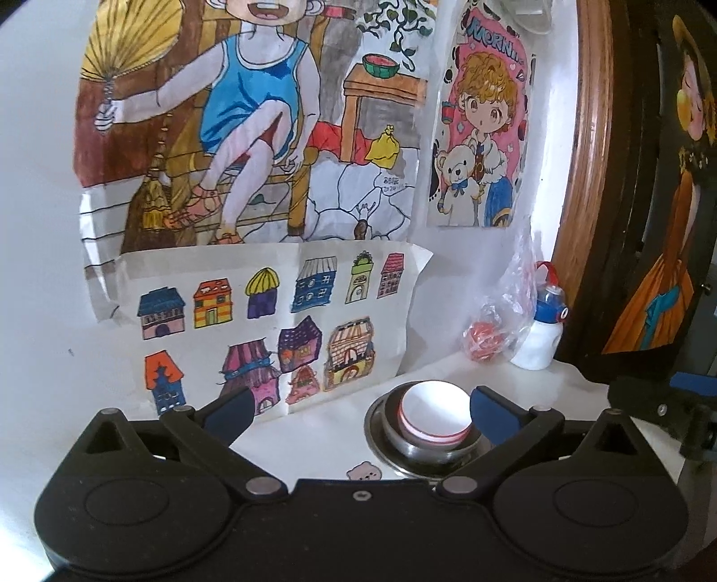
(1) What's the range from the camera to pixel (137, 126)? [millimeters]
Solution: About 187 mm from the camera.
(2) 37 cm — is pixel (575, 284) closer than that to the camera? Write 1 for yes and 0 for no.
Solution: 0
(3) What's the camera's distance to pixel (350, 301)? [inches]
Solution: Estimated at 16.2 in.
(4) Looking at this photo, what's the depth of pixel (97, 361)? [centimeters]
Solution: Maybe 24.4 cm.
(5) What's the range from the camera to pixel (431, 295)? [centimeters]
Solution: It's 50.4 cm away.
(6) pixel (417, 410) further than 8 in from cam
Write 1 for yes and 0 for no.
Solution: 1
